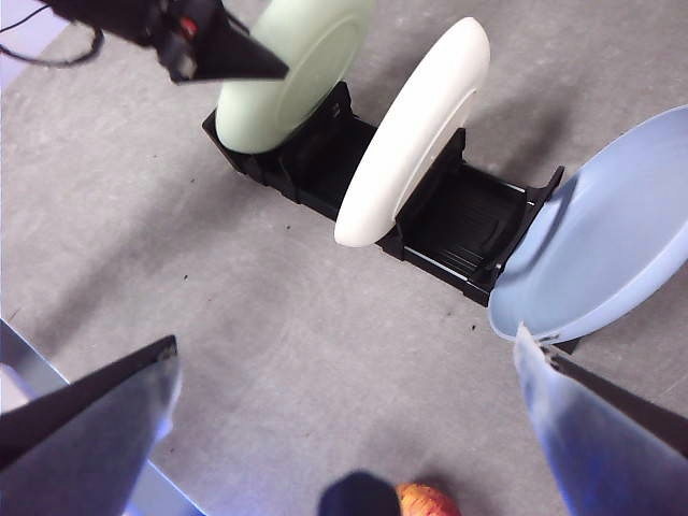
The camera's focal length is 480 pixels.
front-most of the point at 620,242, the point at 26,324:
The point at 620,242
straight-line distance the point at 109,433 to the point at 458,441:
60 mm
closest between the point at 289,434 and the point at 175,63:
The point at 289,434
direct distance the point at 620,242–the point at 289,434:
308 mm
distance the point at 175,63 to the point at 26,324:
376 mm
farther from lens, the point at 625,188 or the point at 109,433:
The point at 625,188
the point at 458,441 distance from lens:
80 mm
